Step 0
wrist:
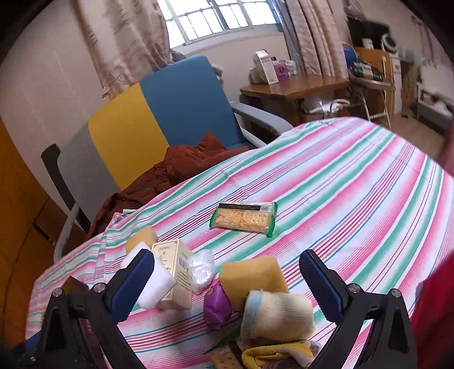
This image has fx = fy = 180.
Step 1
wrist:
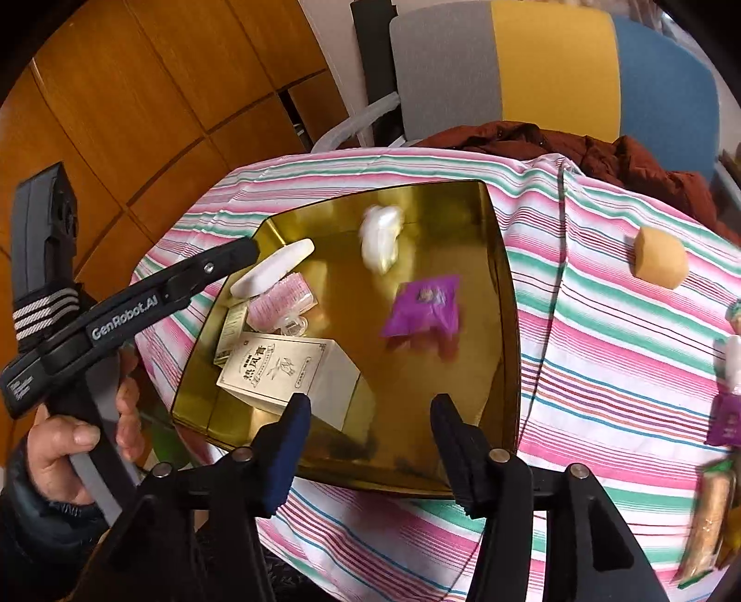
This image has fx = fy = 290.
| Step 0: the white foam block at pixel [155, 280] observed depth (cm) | 18.5 |
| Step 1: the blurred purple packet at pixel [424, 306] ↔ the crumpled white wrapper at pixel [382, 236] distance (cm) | 8.4 |
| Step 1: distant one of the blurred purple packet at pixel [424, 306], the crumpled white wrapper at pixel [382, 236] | crumpled white wrapper |
